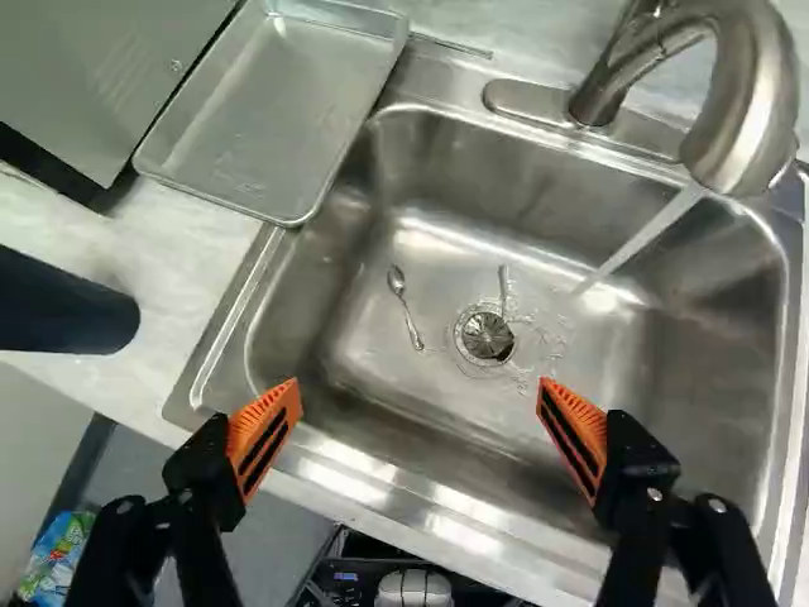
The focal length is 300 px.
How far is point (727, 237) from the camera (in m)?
0.340
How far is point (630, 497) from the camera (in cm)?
10.2
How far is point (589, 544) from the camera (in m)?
0.257
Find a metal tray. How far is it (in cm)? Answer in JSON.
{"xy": [259, 127], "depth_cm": 35.9}
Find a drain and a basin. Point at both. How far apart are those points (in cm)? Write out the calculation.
Drain: at (487, 338), depth ≈ 50.5 cm
Basin: at (496, 211), depth ≈ 46.3 cm
Offset across the image ≈ 20.0 cm
Depth offset = 50.5 - 46.3 = 4.2 cm
Distance = √(offset across the image² + depth offset²) = √(20.0² + 4.2²) = 20.4 cm
